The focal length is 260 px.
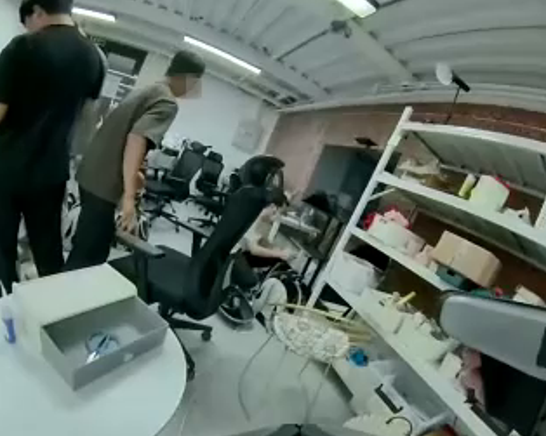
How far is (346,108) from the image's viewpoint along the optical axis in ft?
11.86

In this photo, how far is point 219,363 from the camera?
4.442 ft

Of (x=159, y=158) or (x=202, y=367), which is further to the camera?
(x=159, y=158)

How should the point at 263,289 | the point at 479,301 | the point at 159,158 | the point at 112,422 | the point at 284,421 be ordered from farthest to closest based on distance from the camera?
1. the point at 159,158
2. the point at 263,289
3. the point at 284,421
4. the point at 112,422
5. the point at 479,301

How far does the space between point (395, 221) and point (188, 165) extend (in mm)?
2830

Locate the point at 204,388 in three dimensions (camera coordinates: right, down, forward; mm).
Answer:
(-375, 853, 1138)

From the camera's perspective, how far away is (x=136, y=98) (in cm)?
111.7

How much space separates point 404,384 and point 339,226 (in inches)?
61.42

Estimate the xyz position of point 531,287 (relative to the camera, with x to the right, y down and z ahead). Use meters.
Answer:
(1.536, 0.301, 1.126)

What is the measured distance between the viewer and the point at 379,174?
5.844 feet

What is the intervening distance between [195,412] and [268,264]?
155.6 cm

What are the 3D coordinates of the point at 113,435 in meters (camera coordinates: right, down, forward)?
(-0.253, 0.305, 0.273)

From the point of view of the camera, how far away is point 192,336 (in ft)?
4.94

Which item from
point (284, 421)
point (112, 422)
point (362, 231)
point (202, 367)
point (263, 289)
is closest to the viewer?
point (112, 422)

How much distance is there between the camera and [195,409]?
1.00 metres

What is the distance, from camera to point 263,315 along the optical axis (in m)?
1.92

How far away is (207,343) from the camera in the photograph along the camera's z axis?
1.50 meters

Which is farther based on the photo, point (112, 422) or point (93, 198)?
point (93, 198)

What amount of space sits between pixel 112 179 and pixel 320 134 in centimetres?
331.3

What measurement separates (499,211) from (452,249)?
0.36 meters

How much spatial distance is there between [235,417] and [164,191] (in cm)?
274.8

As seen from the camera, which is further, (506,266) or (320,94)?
(320,94)

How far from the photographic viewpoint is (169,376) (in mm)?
431
